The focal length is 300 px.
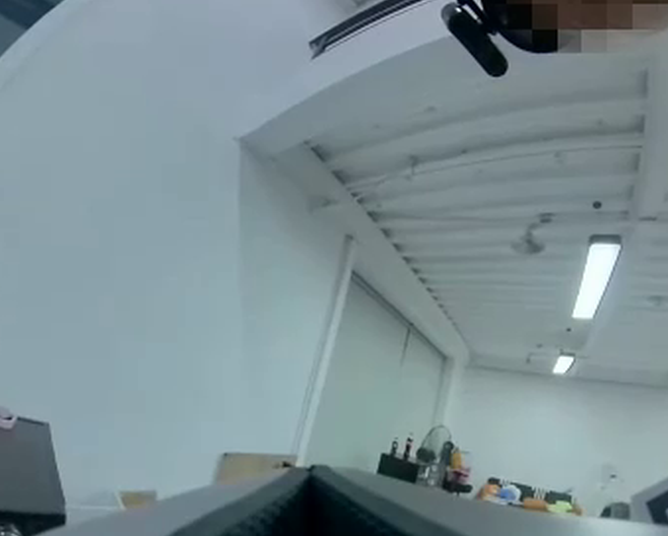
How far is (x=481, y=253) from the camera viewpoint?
247.3cm

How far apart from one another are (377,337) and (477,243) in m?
1.341

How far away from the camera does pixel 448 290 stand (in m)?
3.288

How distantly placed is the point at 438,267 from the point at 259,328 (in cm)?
195.7

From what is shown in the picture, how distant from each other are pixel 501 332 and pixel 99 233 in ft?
14.994

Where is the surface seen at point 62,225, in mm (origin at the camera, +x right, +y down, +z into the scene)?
(-1004, -205, 876)

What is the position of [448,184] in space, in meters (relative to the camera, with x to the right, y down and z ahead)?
(0.733, -0.551, 1.900)

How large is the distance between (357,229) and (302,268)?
0.646m

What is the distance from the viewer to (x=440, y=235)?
2432 mm

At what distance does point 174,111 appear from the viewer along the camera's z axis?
1284mm

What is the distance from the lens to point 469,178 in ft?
5.915

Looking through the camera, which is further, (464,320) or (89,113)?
(464,320)

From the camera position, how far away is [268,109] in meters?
1.519

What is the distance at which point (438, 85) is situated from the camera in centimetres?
110.1

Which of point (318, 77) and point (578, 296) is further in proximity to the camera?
point (578, 296)

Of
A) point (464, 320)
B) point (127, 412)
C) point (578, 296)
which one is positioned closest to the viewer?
point (127, 412)

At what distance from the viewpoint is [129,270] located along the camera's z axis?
3.523 ft

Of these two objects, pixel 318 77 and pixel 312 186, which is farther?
pixel 312 186

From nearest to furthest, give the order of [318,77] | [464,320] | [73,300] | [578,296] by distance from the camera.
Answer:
[73,300] < [318,77] < [578,296] < [464,320]

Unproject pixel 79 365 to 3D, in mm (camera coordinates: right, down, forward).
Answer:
(-969, 337, 862)

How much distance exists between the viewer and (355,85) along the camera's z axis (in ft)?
3.880

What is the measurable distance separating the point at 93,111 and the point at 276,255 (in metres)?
1.177

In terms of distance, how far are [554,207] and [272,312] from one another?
190.8 centimetres
